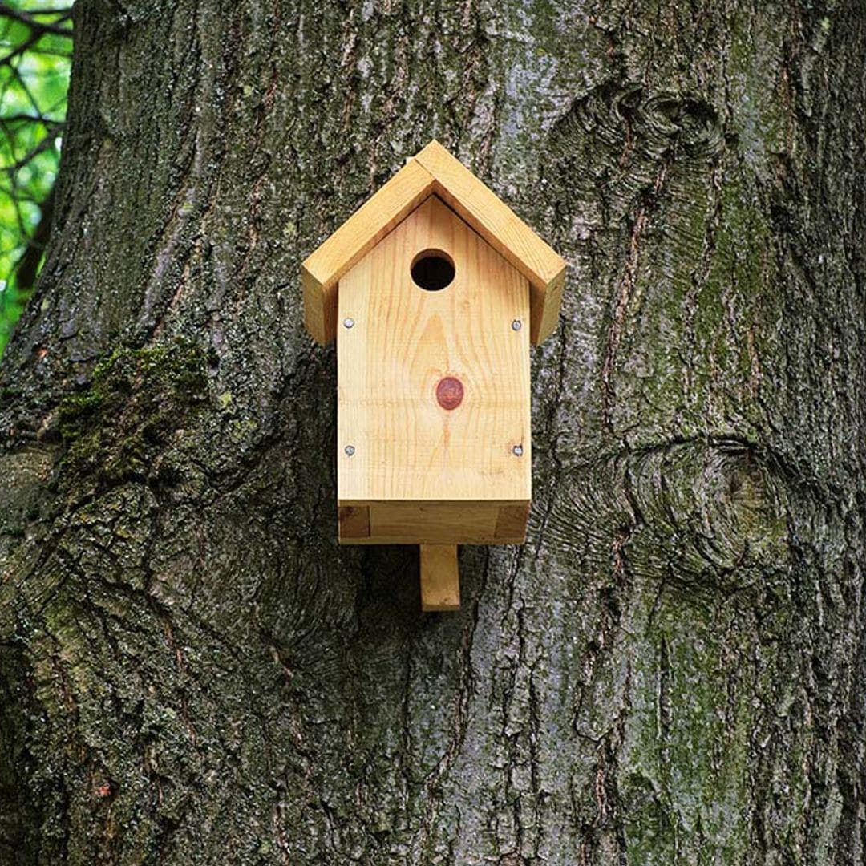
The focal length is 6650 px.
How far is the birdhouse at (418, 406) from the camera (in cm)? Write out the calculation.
Edge pixels: (486, 185), (421, 603)
True size ≈ 31.9 cm
Size in the image = √((486 − 421)² + (603 − 185)²) = 423 px
Distance from the camera = focal length × true size / size in the image = 6650 × 31.9 / 423 = 501.5 cm
